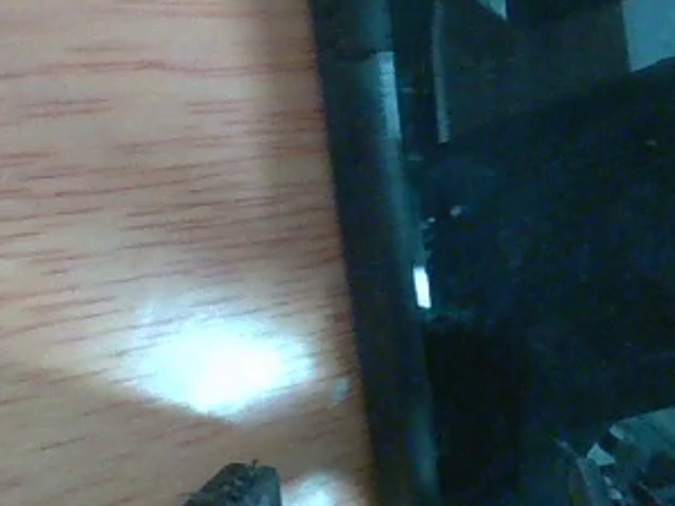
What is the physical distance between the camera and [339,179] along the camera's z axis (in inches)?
3.66

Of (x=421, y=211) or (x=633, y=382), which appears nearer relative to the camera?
(x=421, y=211)

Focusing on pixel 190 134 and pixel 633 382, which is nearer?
pixel 190 134

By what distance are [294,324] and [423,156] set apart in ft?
0.077

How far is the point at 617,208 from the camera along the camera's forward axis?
101 millimetres

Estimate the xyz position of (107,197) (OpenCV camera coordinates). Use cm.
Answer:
(-2.1, -0.5, 8.4)

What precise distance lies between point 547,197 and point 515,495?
0.037m

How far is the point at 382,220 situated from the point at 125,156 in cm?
2.6

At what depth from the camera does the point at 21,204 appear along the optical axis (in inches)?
3.17

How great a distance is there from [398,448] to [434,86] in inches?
1.60

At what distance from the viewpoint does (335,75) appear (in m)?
0.087

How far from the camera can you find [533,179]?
0.095 m

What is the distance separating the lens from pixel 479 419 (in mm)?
101

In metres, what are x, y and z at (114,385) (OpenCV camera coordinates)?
(-0.022, 0.013, 0.089)

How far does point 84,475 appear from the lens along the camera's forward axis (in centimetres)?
9.0

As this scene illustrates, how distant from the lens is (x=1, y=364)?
0.274 feet

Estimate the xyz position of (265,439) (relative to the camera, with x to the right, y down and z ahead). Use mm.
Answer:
(-8, 20, 99)

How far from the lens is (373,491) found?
0.109 m

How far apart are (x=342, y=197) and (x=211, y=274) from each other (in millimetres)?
16

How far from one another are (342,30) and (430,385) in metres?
0.039
